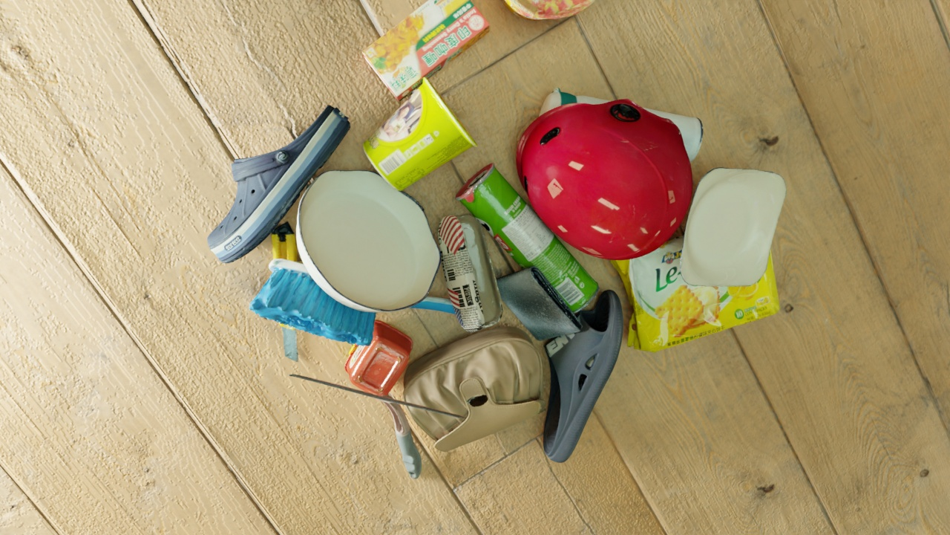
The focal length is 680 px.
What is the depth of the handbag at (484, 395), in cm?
97.5
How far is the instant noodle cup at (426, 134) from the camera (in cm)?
89.8
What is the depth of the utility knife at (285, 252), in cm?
95.0
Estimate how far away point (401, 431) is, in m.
0.931
